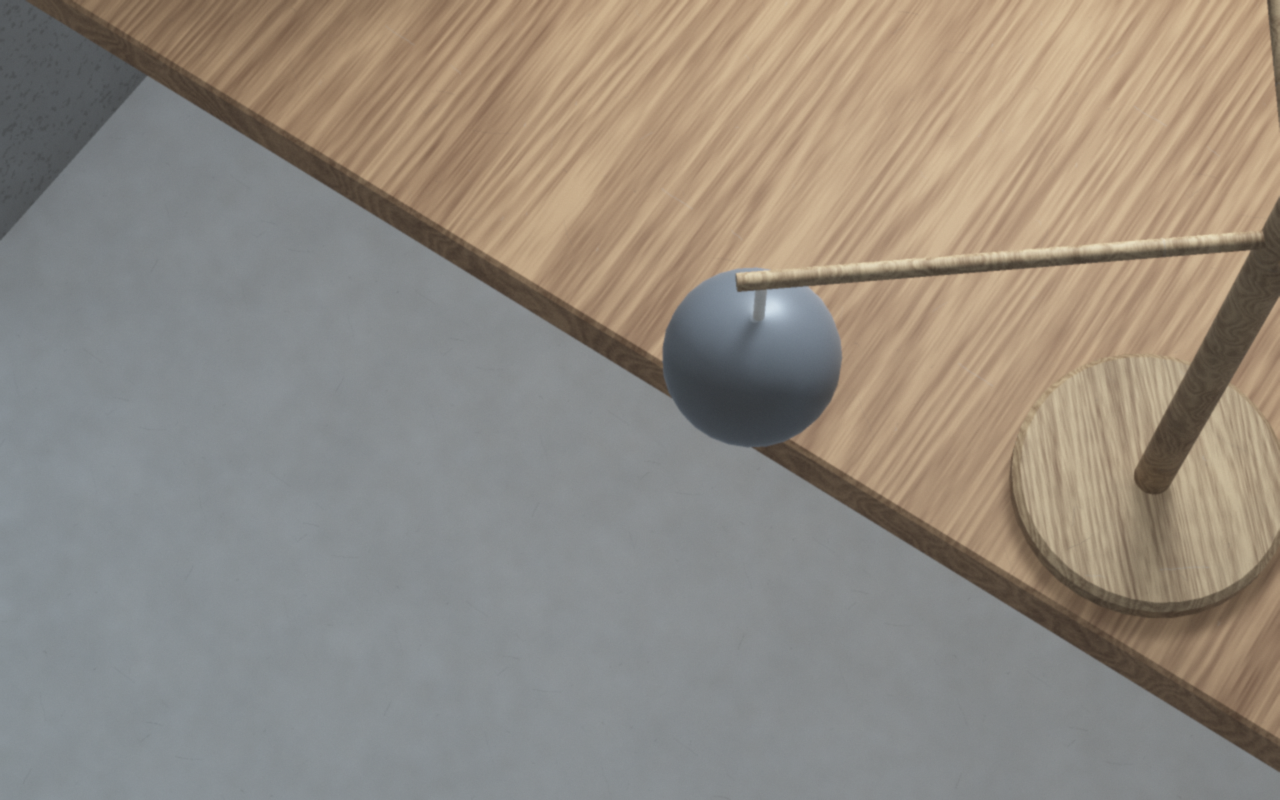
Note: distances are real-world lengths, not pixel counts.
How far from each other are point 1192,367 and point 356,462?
105.6 cm

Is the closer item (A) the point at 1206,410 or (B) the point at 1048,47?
(A) the point at 1206,410

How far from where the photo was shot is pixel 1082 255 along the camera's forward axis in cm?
69.1

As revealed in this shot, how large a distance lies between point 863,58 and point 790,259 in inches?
4.26

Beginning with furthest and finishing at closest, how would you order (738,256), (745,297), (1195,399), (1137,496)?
1. (738,256)
2. (1137,496)
3. (1195,399)
4. (745,297)

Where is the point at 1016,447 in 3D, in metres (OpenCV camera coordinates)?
(0.155, 0.020, 0.897)

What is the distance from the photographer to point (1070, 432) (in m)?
0.897

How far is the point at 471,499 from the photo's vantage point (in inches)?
68.42

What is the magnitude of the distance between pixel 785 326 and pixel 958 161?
281 millimetres

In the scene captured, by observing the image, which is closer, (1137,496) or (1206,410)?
(1206,410)

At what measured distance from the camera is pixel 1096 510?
0.883m

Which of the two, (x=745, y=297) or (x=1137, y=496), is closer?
(x=745, y=297)

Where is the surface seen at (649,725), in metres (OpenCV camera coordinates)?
(0.007, 0.249, 1.662)

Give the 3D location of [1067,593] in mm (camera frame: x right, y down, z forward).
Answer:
(174, 79, 884)

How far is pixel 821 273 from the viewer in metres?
0.686

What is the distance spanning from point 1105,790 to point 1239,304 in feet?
3.201

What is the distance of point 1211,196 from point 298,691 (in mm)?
940

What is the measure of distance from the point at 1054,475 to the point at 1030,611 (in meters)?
0.059

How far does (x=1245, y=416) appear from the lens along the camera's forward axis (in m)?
0.899

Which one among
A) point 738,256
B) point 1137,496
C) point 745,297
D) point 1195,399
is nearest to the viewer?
point 745,297

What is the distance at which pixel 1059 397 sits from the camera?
903 millimetres

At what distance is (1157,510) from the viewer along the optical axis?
883mm

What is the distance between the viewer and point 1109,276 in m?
0.941
